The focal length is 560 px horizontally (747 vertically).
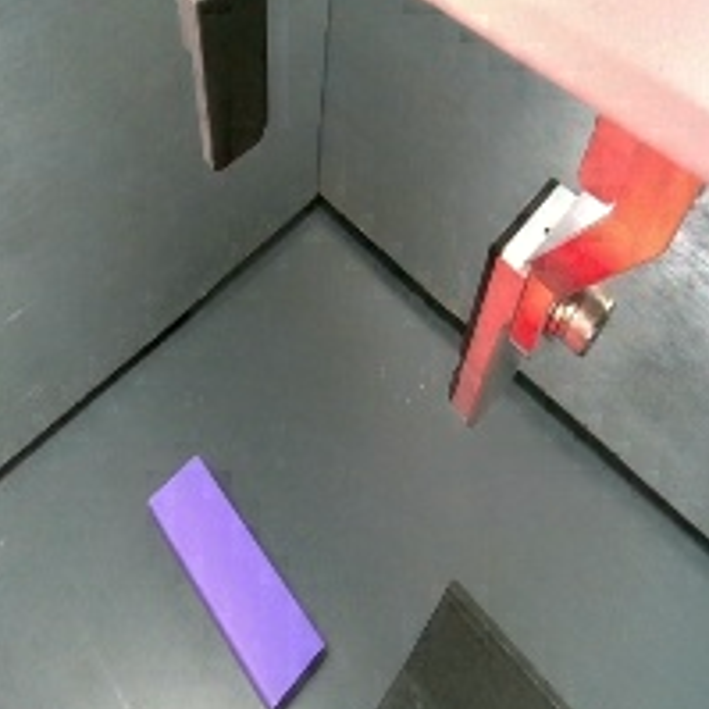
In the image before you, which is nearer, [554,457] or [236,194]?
[554,457]

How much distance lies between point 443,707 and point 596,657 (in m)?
0.08

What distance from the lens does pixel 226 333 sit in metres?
0.35

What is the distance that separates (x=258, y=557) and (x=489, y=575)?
12.0 cm

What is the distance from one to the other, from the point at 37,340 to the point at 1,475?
0.06 metres

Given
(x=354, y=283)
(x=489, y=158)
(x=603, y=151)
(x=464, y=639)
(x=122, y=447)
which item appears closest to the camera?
(x=603, y=151)

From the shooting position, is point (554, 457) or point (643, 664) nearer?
point (643, 664)

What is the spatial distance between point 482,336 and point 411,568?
182 millimetres

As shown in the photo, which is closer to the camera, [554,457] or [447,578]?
[447,578]

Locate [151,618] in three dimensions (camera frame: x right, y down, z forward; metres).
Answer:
(-0.101, 0.099, 0.269)

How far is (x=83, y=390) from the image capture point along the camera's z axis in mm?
315

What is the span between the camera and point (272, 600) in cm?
25.9

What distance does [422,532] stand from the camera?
302 mm

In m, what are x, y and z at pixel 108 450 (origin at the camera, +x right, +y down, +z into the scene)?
(-0.141, 0.042, 0.309)

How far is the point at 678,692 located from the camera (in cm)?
27.5

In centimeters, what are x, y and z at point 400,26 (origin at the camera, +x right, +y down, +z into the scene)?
(3.1, -16.6, 38.1)

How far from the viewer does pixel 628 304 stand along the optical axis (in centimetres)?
32.2

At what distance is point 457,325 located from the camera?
376 mm

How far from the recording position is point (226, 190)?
1.195 ft

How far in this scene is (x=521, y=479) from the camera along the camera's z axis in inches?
12.69

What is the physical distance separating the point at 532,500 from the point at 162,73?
11.36 inches

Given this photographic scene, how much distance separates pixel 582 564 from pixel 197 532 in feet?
0.66

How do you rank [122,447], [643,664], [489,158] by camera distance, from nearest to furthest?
[643,664] → [122,447] → [489,158]
